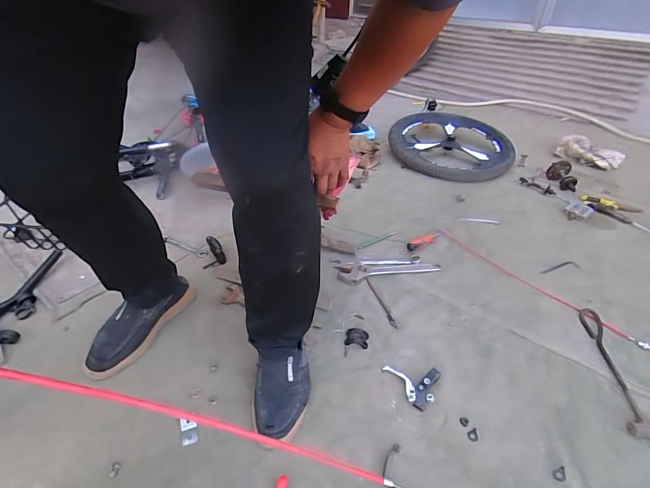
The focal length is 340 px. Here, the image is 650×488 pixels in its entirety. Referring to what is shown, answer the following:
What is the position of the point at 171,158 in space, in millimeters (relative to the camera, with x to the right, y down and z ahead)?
(-565, -313, 1260)

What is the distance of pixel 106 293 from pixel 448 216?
1025 millimetres

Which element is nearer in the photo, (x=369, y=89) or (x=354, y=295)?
(x=369, y=89)

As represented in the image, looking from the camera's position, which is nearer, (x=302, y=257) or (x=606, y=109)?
(x=302, y=257)

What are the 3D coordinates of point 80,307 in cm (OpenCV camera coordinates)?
(-56.6, 14.8, 79.2)

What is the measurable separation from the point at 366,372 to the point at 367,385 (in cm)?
3.0

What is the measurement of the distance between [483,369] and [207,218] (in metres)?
0.875

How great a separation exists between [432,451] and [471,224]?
0.750 m

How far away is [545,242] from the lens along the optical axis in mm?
1056

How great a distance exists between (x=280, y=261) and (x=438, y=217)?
2.703 feet

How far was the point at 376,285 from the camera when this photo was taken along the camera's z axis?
35.41 inches

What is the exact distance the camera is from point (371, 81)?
1.530 ft

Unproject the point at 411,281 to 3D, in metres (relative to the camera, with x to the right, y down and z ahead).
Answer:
(0.236, 0.102, 0.936)

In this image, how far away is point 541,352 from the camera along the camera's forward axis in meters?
0.750

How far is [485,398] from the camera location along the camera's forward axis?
2.136 ft

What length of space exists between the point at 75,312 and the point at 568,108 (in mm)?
2746

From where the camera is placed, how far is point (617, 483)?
550 mm

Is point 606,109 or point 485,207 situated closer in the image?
point 485,207

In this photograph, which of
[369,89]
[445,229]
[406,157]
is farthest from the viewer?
[406,157]

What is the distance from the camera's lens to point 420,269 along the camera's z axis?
95.5 cm

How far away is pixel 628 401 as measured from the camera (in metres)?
0.634

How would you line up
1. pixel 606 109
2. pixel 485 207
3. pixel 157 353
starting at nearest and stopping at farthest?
pixel 157 353
pixel 485 207
pixel 606 109

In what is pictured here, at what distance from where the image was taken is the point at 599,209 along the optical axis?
4.228ft
